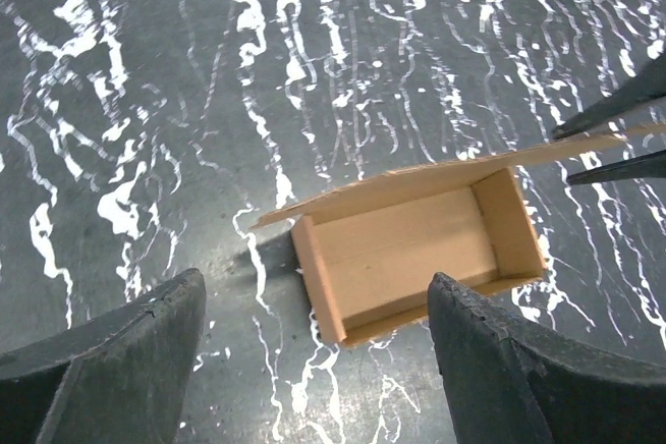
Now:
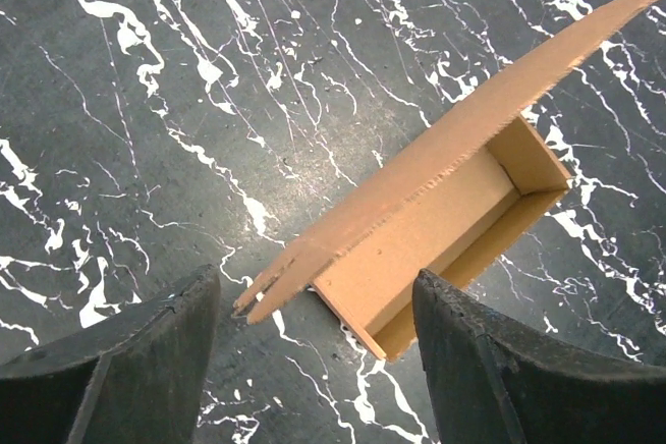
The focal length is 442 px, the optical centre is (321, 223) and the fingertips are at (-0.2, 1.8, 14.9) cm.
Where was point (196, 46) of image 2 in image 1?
[293, 50]
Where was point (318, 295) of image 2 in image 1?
[303, 279]
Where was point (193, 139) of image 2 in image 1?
[261, 111]
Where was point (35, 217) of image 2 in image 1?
[108, 109]
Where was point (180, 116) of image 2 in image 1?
[258, 91]
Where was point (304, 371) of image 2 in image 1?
[263, 337]
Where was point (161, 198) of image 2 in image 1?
[213, 142]
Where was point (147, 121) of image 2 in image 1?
[231, 83]
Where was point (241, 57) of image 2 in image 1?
[323, 73]
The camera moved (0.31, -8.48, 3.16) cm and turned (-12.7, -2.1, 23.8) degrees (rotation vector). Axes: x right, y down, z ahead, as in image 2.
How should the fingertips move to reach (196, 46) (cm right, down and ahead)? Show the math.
Same point in image 1: (293, 50)
Lens distortion: small
Corrected for the turn = (293, 50) rotated by (12.7, 2.1, -23.8) degrees = (210, -45)
Parallax in y = -45 - 46 = -91 px
Pixels from centre = -45 - 223 = -268 px
Depth = (focal length × move down - pixels from centre × move ahead) / parallax = (442 × (-8.48) - (-268) × 3.16) / (-91) = (-3748.16 - (-846.88)) / (-91) = -2901.28 / (-91) = 31.9 cm
Right of the camera ≈ -9.2 cm
Down from the camera ≈ -12.9 cm
Offset = (right, down, depth) - fingertips = (-9.2, -12.9, 31.9) - (-0.2, 1.8, 14.9) = (-9.0, -14.7, 17.0) cm
Would the fingertips close on that exact spot? no
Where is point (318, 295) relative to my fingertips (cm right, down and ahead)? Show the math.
Same point in image 1: (303, 279)
Lens distortion: small
Corrected for the turn = (303, 279) rotated by (12.7, 2.1, -23.8) degrees = (323, 183)
Parallax in y = 183 - 295 = -112 px
Pixels from centre = 183 - 223 = -40 px
Depth = (focal length × move down - pixels from centre × move ahead) / parallax = (442 × (-8.48) - (-40) × 3.16) / (-112) = (-3748.16 - (-126.4)) / (-112) = -3621.76 / (-112) = 32.3 cm
Right of the camera = (x - centre x) × depth / focal length = (318 - 321) × 32.3 / 442 = -0.2 cm
Down from the camera = (y - centre y) × depth / focal length = (295 - 223) × 32.3 / 442 = 5.3 cm
Offset = (right, down, depth) - fingertips = (-0.2, 5.3, 32.3) - (-0.2, 1.8, 14.9) = (0.0, 3.5, 17.4) cm
Would the fingertips close on that exact spot? no
